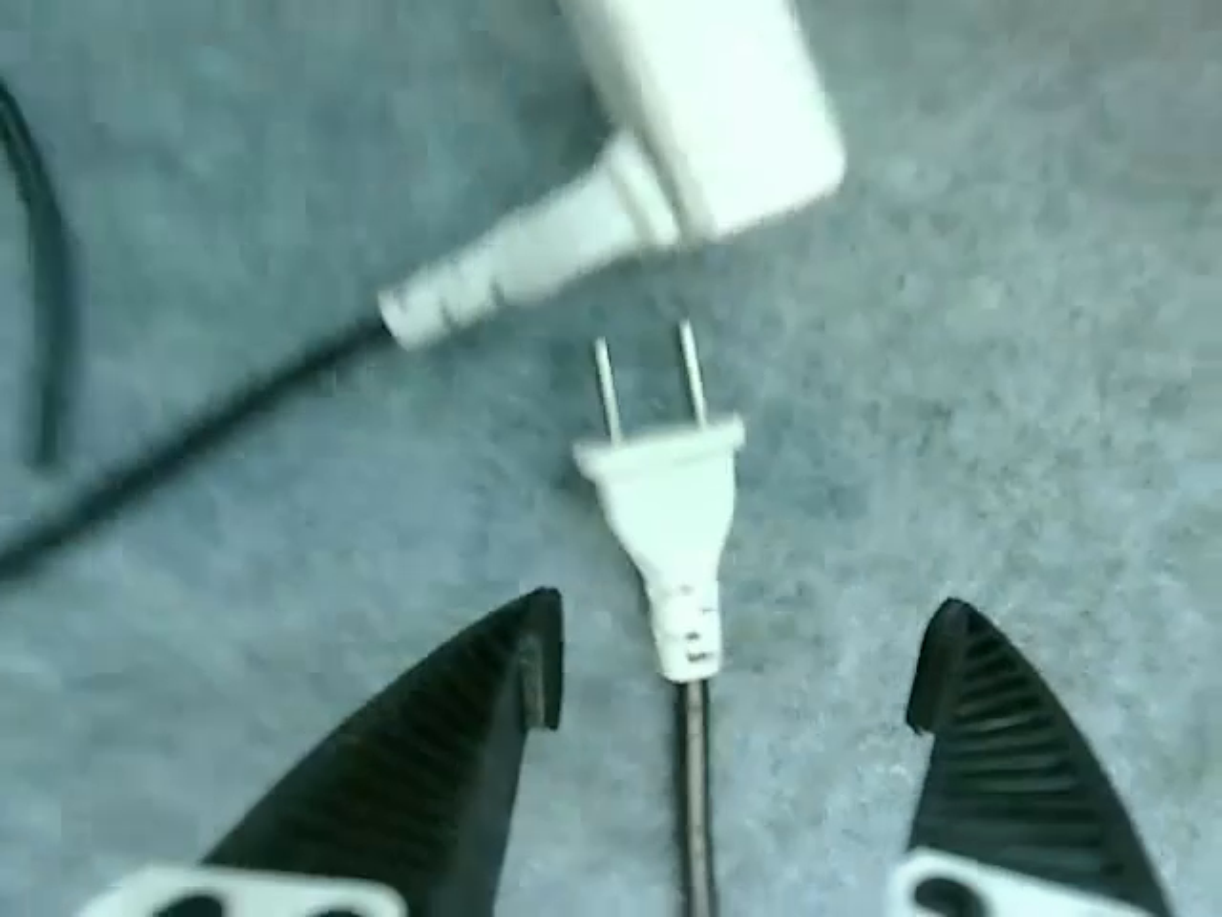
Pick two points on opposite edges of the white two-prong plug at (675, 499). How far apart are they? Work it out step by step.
Actual size ≈ 2.0 cm
Edges: (609, 527), (733, 476)
Size in the image = √((733 - 609)² + (527 - 476)²) = 134 px
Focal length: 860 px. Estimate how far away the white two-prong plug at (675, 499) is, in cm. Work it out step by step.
Depth = focal length × actual size / size in the image = 860 × 2.0 / 134 = 12.8 cm
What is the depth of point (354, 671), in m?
0.13
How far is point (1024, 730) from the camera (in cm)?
9.5
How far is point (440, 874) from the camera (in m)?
0.08
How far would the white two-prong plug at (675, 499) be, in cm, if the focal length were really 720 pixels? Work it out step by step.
Depth = focal length × actual size / size in the image = 720 × 2.0 / 134 = 10.7 cm
